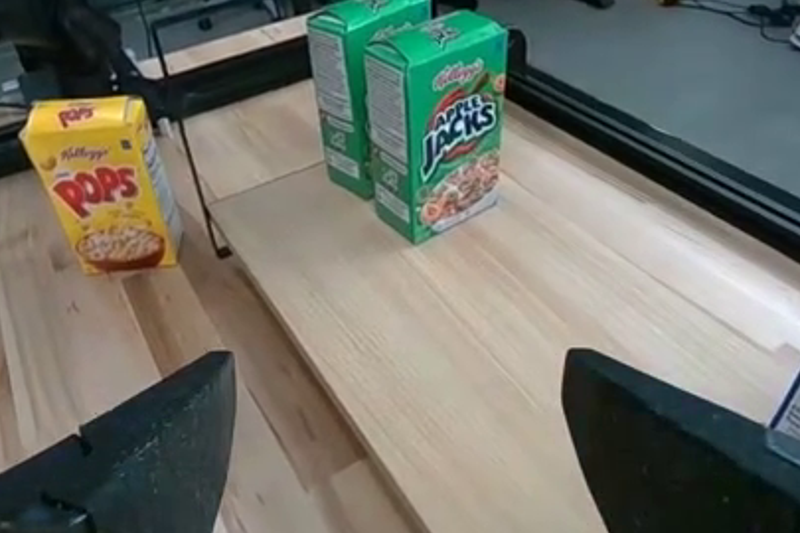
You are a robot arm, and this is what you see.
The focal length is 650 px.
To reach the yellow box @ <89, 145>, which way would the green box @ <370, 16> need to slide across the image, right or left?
left
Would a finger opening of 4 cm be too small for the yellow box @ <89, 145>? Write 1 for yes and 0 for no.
1
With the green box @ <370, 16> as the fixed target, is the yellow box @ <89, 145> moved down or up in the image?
up
